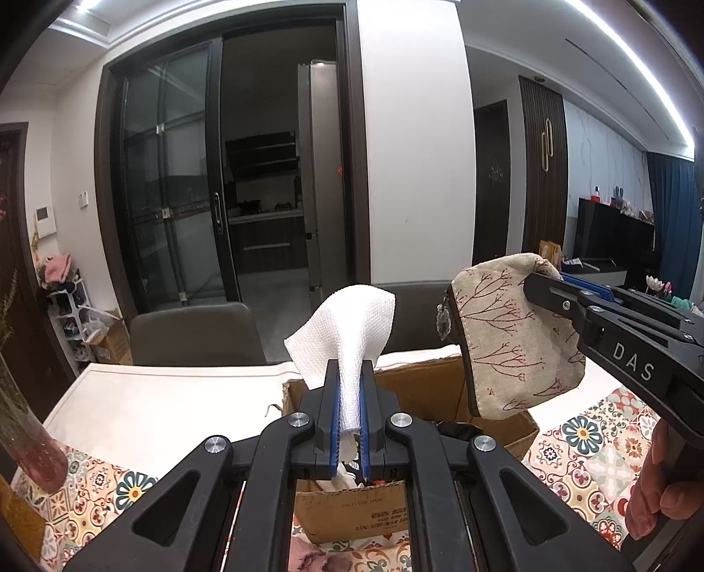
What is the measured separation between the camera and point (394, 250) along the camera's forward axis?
133.8cm

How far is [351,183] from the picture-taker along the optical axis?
121.8 centimetres

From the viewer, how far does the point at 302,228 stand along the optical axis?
3.124 meters

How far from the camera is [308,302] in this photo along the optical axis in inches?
102.61

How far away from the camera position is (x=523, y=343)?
13.5 cm

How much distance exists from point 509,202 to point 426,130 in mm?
1814

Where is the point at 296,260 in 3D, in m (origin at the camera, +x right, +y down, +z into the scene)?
(-0.643, -0.479, 3.248)

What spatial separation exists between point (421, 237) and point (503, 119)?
213.9 cm

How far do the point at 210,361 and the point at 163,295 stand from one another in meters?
1.191

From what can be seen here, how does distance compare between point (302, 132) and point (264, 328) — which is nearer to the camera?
point (302, 132)

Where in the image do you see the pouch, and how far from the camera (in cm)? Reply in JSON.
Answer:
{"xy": [506, 348], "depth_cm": 14.0}

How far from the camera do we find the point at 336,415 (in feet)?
0.275

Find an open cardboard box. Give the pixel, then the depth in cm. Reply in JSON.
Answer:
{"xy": [423, 390], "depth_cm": 31.7}

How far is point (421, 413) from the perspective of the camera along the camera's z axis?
0.332m

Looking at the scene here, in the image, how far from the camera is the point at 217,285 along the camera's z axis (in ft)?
4.702

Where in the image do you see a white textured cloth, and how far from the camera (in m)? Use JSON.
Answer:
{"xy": [348, 326], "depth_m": 0.122}

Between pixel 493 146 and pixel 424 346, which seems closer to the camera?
pixel 424 346

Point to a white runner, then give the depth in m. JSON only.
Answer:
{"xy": [176, 396], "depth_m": 0.446}

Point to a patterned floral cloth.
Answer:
[585, 445]

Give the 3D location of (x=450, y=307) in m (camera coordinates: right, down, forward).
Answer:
(0.067, 0.006, 0.171)

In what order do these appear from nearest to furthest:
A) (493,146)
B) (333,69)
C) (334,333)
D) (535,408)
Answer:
(334,333)
(535,408)
(333,69)
(493,146)

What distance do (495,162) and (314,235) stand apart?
2369 mm
